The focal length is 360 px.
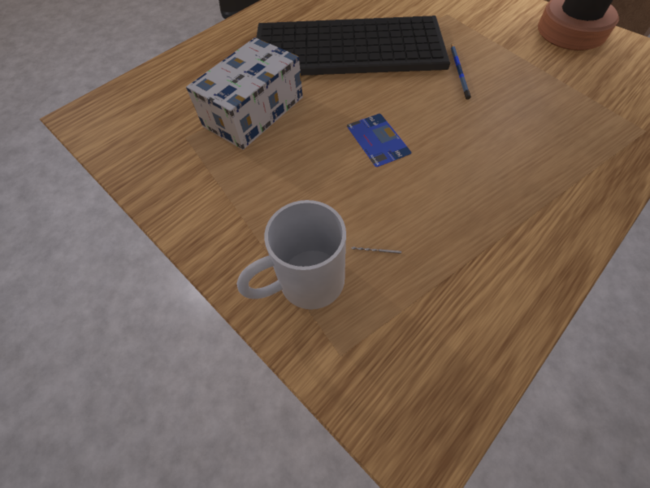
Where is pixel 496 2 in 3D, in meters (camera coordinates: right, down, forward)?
(0.307, -0.433, 0.640)

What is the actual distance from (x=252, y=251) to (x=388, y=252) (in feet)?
0.497

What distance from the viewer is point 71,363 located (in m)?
1.165

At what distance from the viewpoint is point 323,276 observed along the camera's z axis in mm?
303

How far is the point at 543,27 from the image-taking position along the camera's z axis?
57.3cm

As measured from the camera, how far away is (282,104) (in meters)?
0.495

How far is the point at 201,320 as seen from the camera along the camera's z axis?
1.222 m

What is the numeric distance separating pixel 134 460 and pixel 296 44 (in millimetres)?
1153

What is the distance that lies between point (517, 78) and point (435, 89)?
0.415ft

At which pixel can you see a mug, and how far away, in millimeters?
(301, 246), 379 millimeters

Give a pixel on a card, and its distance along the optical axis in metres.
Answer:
(379, 140), 0.476 metres

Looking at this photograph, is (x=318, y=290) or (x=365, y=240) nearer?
(x=318, y=290)

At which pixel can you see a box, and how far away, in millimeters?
(247, 92), 437 millimeters

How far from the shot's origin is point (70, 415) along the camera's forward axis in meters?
1.087

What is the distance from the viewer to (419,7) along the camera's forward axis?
25.18 inches

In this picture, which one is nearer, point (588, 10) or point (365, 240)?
point (365, 240)

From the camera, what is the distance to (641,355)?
3.656ft

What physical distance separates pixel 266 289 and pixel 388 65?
0.398m

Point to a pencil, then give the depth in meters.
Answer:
(461, 72), 0.531 meters

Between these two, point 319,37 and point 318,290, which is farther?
point 319,37

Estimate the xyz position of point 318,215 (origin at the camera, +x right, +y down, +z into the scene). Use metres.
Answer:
(-0.006, -0.026, 0.331)
